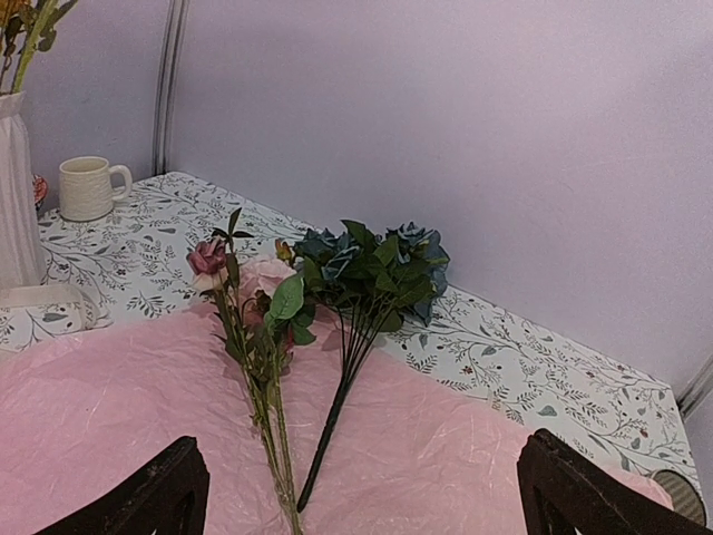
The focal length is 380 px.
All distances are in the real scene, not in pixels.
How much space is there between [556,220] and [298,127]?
449mm

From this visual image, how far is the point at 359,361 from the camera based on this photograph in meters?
0.393

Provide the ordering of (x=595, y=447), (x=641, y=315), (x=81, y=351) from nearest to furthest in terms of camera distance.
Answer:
(x=81, y=351)
(x=595, y=447)
(x=641, y=315)

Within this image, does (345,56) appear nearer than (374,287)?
No

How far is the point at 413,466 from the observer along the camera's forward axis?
302 mm

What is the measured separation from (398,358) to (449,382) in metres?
0.068

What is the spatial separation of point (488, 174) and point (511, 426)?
35.3 cm

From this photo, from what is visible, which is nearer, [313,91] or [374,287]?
[374,287]

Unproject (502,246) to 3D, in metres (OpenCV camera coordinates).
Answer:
(0.223, -0.028, 0.555)

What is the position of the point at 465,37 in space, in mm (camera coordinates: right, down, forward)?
(153, -326, 460)

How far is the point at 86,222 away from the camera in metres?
0.513

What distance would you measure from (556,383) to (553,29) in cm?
48.8

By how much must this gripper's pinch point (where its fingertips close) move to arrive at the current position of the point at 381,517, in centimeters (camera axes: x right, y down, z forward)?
(1.7, 14.7, 16.1)

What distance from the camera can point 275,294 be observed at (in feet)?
1.305

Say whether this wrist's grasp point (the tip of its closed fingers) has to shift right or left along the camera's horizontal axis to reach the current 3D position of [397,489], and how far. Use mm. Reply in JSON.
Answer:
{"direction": "right", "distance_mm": 31}

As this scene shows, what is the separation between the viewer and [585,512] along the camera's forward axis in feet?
0.197

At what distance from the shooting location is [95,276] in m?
0.414

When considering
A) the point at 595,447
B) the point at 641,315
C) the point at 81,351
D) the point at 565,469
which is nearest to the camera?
the point at 565,469

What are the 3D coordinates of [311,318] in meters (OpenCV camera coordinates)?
(-0.057, 0.064, 0.458)

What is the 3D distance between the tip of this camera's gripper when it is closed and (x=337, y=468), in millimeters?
231

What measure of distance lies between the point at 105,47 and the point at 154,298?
0.516 meters

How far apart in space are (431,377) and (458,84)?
0.402 metres

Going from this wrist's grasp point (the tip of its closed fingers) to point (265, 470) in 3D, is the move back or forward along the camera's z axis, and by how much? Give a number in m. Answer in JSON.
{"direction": "forward", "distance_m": 0.178}

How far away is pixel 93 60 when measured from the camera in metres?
0.513

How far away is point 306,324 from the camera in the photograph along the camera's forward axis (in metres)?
0.445

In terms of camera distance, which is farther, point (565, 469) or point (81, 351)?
point (81, 351)

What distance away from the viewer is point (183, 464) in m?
0.083
